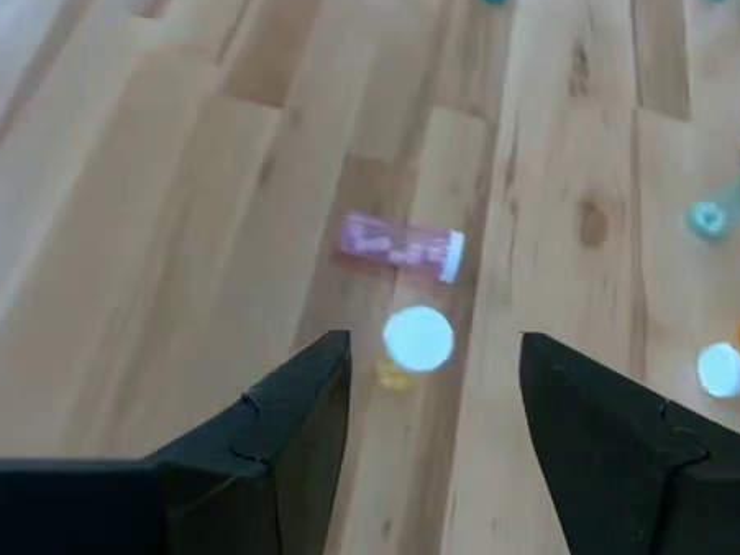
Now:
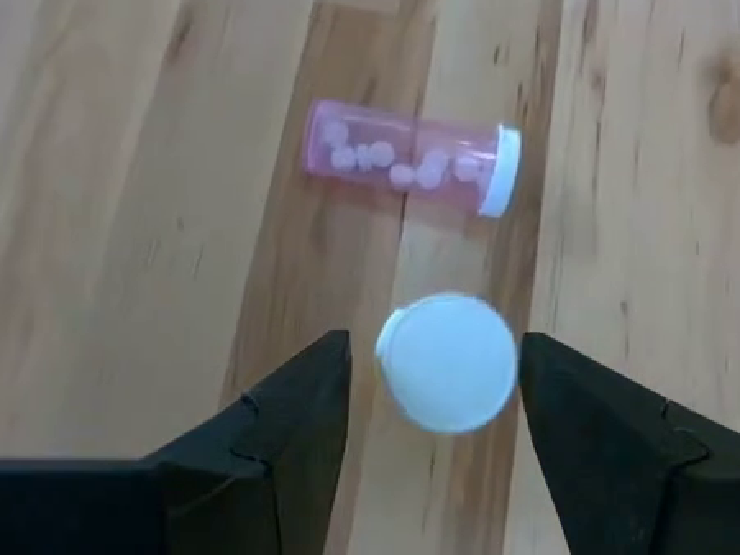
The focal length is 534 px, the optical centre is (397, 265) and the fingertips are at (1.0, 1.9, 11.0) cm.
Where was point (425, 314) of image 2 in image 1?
[412, 317]
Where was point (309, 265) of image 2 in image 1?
[339, 306]
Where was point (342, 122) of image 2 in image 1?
[361, 224]
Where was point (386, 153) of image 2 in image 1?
[386, 243]
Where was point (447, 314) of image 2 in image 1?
[422, 318]
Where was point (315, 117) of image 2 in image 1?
[346, 220]
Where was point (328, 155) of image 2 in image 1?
[353, 243]
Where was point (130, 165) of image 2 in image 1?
[233, 243]
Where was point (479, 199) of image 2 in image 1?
[440, 272]
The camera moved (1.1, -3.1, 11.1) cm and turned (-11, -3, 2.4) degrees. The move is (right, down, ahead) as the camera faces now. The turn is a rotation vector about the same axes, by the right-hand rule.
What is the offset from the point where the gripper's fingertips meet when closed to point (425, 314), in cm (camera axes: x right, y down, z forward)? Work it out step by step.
In image 1: (412, 317)
Lens distortion: small
With the camera's turn undone = (412, 317) rotated by (11, 3, -2.4) degrees = (440, 213)
Disparity in y = 213 - 314 = -101 px
Pixels from centre = 213 - 265 = -52 px
Depth = (focal length * move down - pixels from centre * move ahead) / disparity = (534 * (-3.1) - (-52) * 11.1) / (-101) = (-1655.4 - (-577.2)) / (-101) = -1078.2 / (-101) = 10.7 cm
Right of the camera = (x - centre x) * depth / focal length = (425 - 397) * 10.7 / 534 = 0.6 cm
Down from the camera = (y - centre y) * depth / focal length = (314 - 265) * 10.7 / 534 = 1.0 cm
From the fingertips = (right, down, depth) - fingertips = (0.6, 1.0, 10.7) - (1.0, 1.9, 11.0) = (-0.4, -0.9, -0.3) cm
If I closed now, would that point be between the fingertips? yes
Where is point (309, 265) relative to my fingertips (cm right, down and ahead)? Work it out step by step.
In image 1: (339, 306)
Lens distortion: small
With the camera's turn undone = (339, 306) rotated by (11, 3, -2.4) degrees = (367, 205)
Disparity in y = 205 - 265 = -60 px
Pixels from centre = 205 - 265 = -60 px
Depth = (focal length * move down - pixels from centre * move ahead) / disparity = (534 * (-3.1) - (-60) * 11.1) / (-60) = (-1655.4 - (-666)) / (-60) = -989.4 / (-60) = 16.5 cm
Right of the camera = (x - centre x) * depth / focal length = (309 - 397) * 16.5 / 534 = -2.7 cm
Down from the camera = (y - centre y) * depth / focal length = (265 - 265) * 16.5 / 534 = 0.0 cm
From the fingertips = (right, down, depth) - fingertips = (-2.7, 0.0, 16.5) - (1.0, 1.9, 11.0) = (-3.7, -1.9, 5.5) cm
If I closed now, would that point be between the fingertips? no
